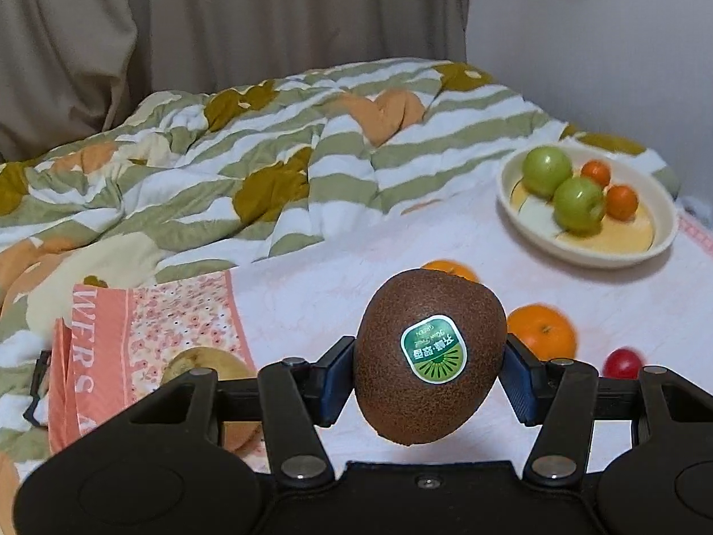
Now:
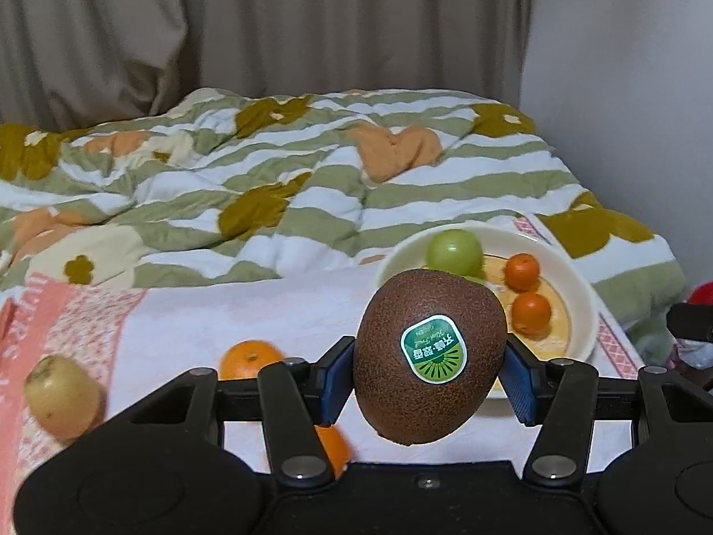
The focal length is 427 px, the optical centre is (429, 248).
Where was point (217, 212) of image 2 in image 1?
[229, 199]
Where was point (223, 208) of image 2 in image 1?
[232, 195]
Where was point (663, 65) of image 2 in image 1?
[615, 6]
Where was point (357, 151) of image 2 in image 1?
[353, 118]
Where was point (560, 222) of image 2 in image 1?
hidden
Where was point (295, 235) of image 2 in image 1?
[331, 200]
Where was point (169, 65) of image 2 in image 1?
[122, 71]
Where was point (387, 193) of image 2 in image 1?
[389, 154]
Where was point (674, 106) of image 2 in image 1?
[630, 41]
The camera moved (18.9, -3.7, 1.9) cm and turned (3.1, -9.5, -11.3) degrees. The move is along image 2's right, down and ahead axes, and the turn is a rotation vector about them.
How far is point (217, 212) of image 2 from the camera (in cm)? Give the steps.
Same point in image 1: (229, 199)
Lens distortion: too large to triangulate
Depth ≈ 76.3 cm
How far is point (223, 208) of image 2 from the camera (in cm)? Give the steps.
Same point in image 1: (232, 195)
Lens distortion: too large to triangulate
Depth ≈ 77.8 cm
